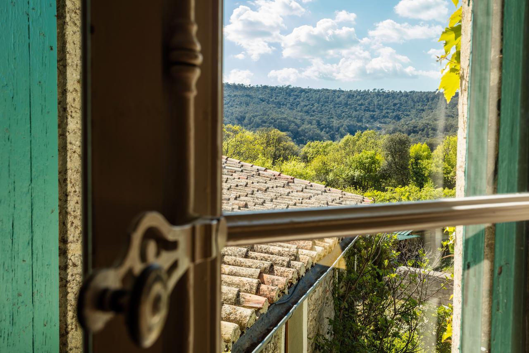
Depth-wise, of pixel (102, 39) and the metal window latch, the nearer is the metal window latch.
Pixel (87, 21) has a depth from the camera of 35.4 cm.
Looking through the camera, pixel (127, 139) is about 35.4 cm away.
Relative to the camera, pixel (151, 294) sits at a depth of 29.3 cm.
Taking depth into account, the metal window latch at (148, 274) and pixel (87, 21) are 19.6 cm apart.
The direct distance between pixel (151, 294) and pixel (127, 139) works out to 12.2 cm.
